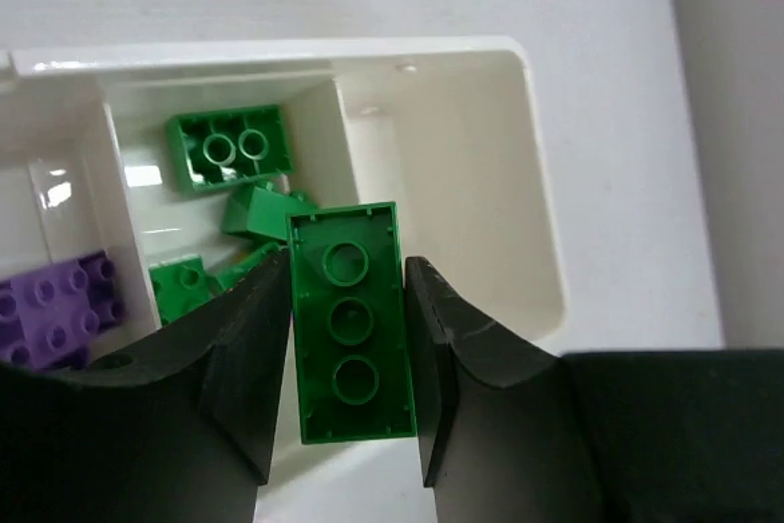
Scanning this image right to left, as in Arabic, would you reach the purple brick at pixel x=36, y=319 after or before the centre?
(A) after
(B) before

(A) after

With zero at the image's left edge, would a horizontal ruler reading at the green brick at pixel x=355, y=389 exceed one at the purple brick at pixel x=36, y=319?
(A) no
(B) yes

(B) yes

